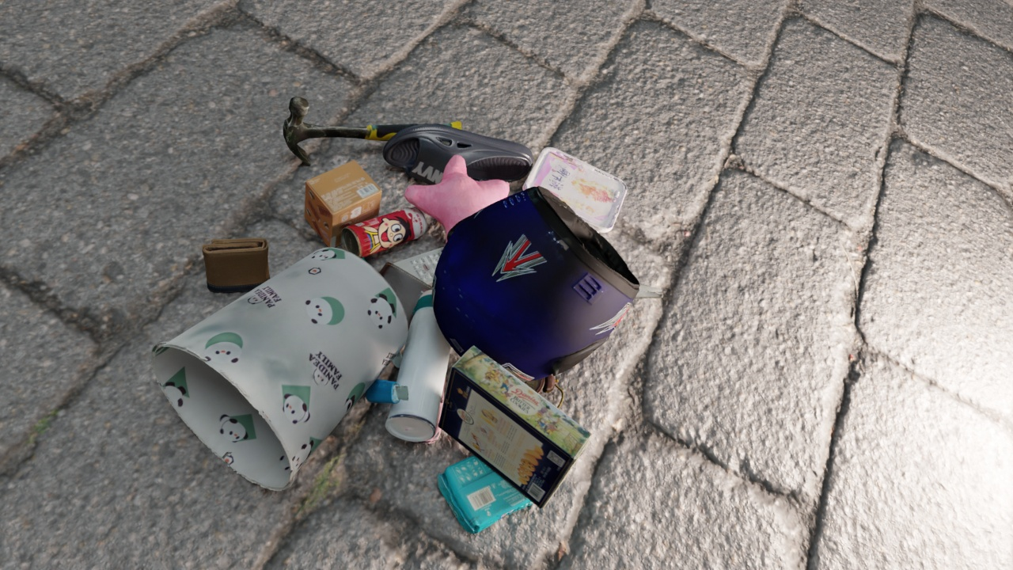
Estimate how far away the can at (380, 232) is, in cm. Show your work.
Edge pixels: (341, 246), (430, 218)
Actual size across the line of sight ≈ 15.1 cm
Size in pixels = √((430 − 341)² + (246 − 218)²) = 93 px
Focal length ≈ 730 px
Depth = focal length × actual size / size in pixels = 730 × 15.1 / 93 = 118.5 cm
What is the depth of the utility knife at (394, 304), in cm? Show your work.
Edge pixels: (388, 262), (397, 369)
Actual size across the line of sight ≈ 16.5 cm
Size in pixels = √((397 − 388)² + (369 − 262)²) = 107 px
Depth = focal length × actual size / size in pixels = 730 × 16.5 / 107 = 112.6 cm
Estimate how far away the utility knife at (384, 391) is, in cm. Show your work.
Edge pixels: (366, 393), (408, 394)
Actual size across the line of sight ≈ 5.6 cm
Size in pixels = √((408 − 366)² + (394 − 393)²) = 42 px
Depth = focal length × actual size / size in pixels = 730 × 5.6 / 42 = 97.3 cm
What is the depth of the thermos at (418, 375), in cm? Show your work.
Edge pixels: (431, 290), (397, 437)
Actual size across the line of sight ≈ 21.3 cm
Size in pixels = √((431 − 397)² + (437 − 290)²) = 151 px
Depth = focal length × actual size / size in pixels = 730 × 21.3 / 151 = 103.0 cm
